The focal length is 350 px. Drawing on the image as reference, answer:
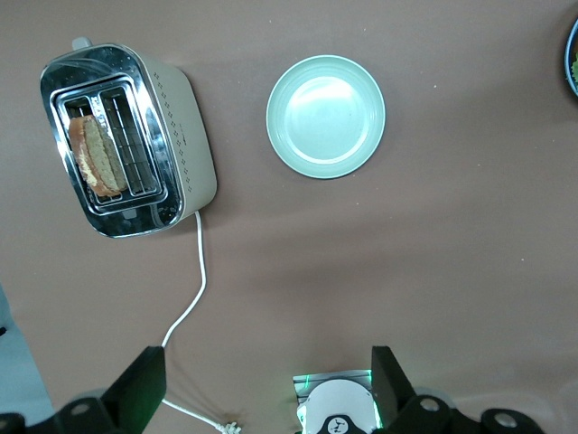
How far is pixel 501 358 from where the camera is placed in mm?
694

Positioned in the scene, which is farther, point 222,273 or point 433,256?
point 222,273

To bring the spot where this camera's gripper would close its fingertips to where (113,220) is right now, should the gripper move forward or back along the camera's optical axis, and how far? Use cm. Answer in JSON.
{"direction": "forward", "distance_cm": 32.1}

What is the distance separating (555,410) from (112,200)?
921 mm

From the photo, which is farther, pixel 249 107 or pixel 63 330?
pixel 63 330

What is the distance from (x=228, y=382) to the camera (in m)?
0.763

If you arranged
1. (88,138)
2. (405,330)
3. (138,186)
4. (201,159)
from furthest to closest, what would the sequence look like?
(405,330)
(201,159)
(138,186)
(88,138)

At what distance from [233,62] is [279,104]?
0.353 ft

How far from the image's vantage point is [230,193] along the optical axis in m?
0.653

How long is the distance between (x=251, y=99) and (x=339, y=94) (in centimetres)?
15.1

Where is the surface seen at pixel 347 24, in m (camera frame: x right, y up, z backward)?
(0.090, 0.319, -0.566)

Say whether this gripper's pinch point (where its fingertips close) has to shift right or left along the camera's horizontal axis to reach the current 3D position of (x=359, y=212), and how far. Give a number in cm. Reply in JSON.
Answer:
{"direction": "right", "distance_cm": 13.5}

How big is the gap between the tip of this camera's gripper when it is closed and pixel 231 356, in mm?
635

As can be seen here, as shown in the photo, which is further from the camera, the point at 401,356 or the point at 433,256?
the point at 401,356

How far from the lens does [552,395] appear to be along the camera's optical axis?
705mm

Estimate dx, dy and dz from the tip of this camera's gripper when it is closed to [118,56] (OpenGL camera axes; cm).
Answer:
(-20.6, 26.8, -26.9)

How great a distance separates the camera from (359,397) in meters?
0.693

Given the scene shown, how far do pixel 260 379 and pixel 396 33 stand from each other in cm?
71.4

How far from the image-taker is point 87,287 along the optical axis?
730mm

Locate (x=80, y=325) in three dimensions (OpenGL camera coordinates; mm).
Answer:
(-460, -227, -756)

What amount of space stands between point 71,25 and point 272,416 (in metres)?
0.862

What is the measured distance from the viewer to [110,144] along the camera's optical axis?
0.466m

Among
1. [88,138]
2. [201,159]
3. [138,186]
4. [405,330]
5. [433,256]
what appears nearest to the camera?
[88,138]

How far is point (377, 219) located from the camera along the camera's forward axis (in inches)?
25.33

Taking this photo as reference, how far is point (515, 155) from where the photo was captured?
595mm

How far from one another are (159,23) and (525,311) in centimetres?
84.7

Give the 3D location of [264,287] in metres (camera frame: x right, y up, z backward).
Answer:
(-0.055, -0.131, -0.697)
